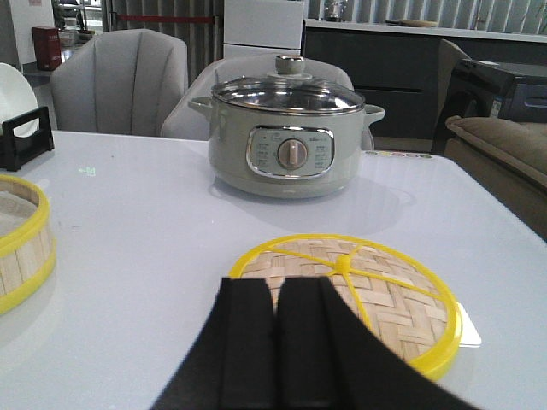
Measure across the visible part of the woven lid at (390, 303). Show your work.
Real size ≈ 21.1 cm
Endpoints: (264, 243), (460, 337)
Size in pixels = sqrt((460 - 264)^2 + (337 - 243)^2) = 217 px
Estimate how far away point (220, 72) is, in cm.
100.7
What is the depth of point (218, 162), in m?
0.626
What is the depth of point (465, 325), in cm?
40.0
